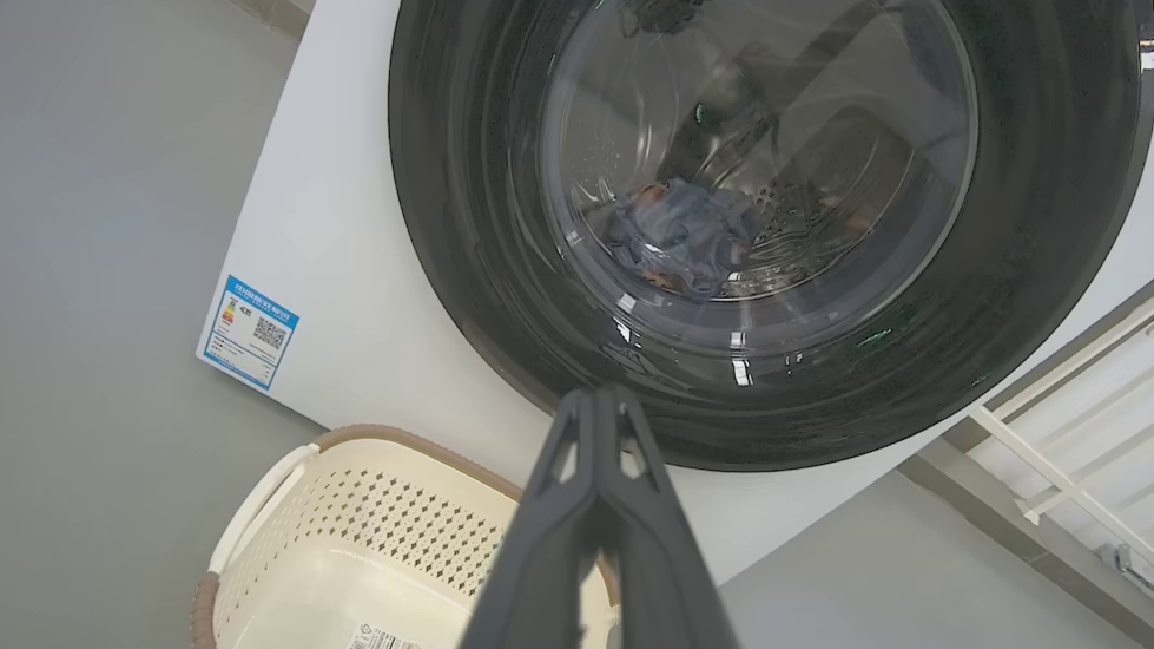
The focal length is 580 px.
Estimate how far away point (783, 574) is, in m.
0.830
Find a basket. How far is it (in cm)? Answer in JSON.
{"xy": [362, 537], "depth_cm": 49.7}
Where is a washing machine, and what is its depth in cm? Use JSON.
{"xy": [754, 151], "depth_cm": 40.4}
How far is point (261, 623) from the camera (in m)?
0.421
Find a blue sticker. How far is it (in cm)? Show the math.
Pixel: (252, 328)
Opposite edges: (213, 317), (286, 349)
Apparent size = sqrt((286 - 213)^2 + (349 - 317)^2) = 80 px
Real size: about 6.8 cm
Distance = focal length * real size / apparent size = 580 * 6.8 / 80 = 49.3 cm
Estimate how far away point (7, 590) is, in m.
0.349
